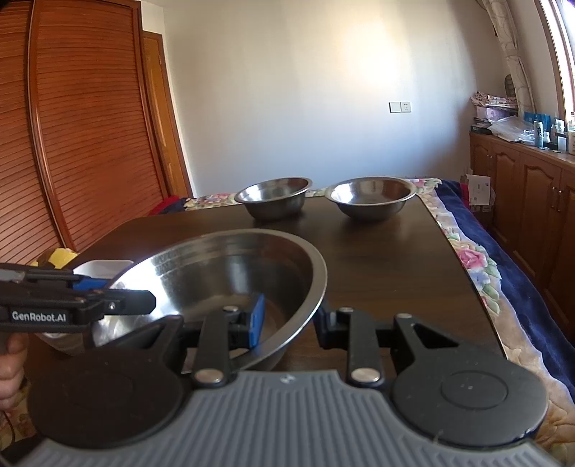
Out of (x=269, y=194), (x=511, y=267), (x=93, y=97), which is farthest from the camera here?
(x=93, y=97)

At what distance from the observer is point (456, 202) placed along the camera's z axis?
1.020 m

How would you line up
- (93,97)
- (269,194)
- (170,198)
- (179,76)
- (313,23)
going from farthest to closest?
(179,76)
(313,23)
(170,198)
(93,97)
(269,194)

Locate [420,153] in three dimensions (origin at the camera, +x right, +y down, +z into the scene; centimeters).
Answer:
(103.9, -64.1, 185.3)

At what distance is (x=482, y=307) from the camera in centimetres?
17.1

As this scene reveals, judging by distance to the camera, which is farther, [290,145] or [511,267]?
[290,145]

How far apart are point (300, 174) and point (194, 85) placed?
127.7 cm

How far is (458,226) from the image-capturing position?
2.735 ft

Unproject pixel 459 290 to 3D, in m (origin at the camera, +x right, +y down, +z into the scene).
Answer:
(0.151, 0.049, 0.197)

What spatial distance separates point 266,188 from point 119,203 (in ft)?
3.185

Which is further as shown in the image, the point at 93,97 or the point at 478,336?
the point at 93,97

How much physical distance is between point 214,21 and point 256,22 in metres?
0.414

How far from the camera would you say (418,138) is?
180.5 centimetres

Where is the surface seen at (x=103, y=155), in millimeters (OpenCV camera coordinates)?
(-847, -362, 958)

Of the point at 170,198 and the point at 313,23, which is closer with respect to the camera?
the point at 170,198

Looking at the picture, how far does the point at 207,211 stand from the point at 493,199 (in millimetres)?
1809

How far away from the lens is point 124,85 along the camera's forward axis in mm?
1013

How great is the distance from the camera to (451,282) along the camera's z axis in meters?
0.209

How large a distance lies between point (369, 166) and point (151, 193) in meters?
1.594

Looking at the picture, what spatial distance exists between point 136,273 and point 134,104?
54.24 inches

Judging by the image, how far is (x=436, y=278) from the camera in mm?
220

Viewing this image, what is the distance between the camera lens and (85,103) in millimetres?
804

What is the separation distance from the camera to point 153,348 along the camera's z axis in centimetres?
6.3
